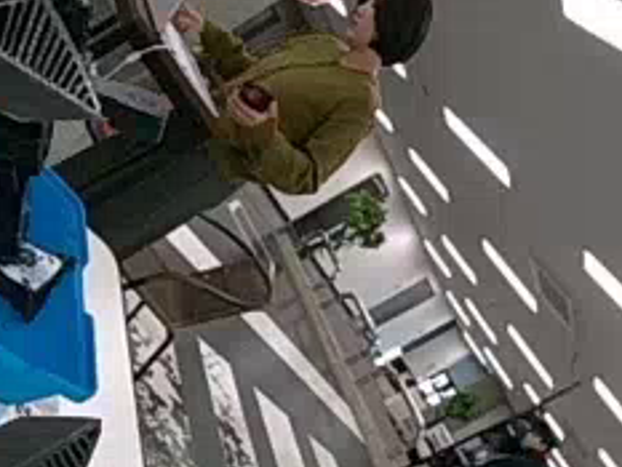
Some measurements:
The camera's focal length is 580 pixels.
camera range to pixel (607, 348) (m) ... 5.54
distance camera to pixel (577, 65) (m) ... 3.53
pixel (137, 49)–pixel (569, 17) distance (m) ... 2.69
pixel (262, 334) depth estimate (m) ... 5.08
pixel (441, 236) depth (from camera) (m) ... 7.66
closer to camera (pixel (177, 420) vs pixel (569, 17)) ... pixel (177, 420)
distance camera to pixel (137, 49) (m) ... 1.29
